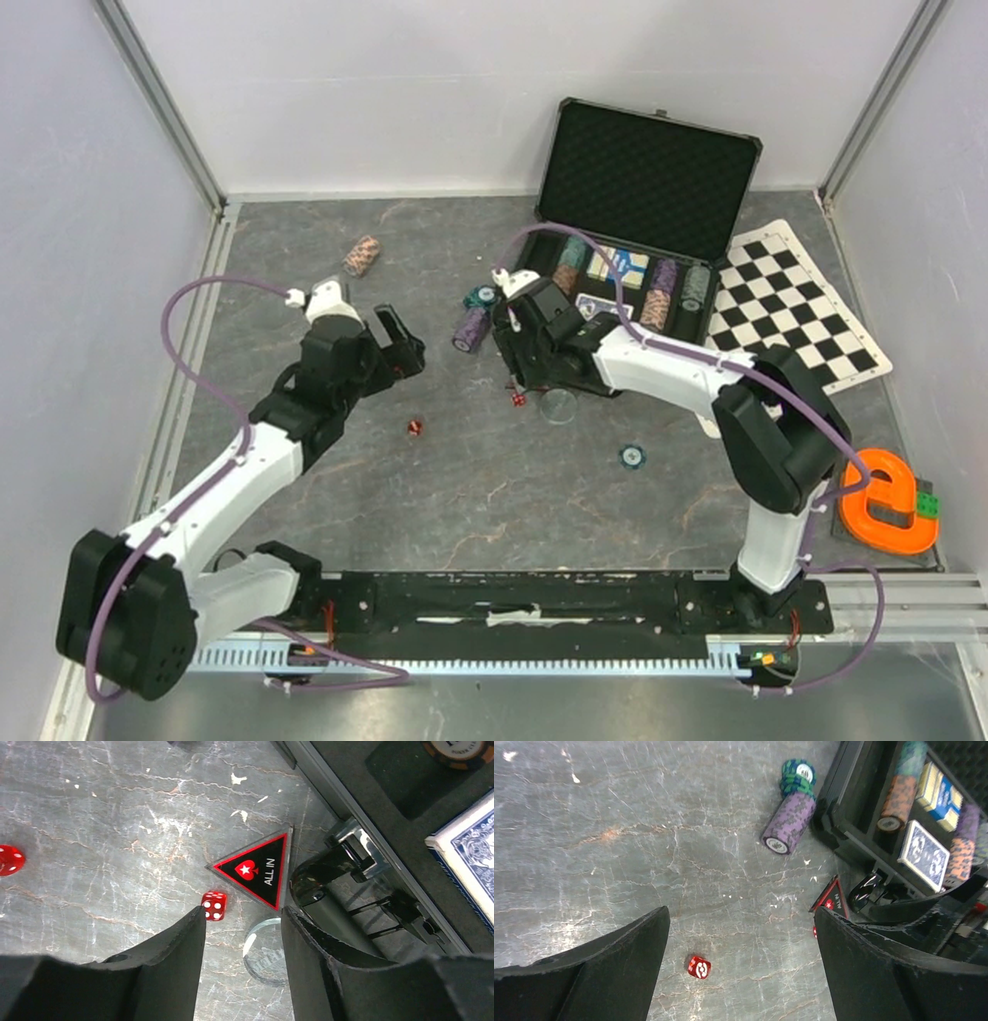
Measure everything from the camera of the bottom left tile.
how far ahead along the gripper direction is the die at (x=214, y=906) 1.0 inches
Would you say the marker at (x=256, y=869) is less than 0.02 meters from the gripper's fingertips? nope
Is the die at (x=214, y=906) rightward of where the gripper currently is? nope
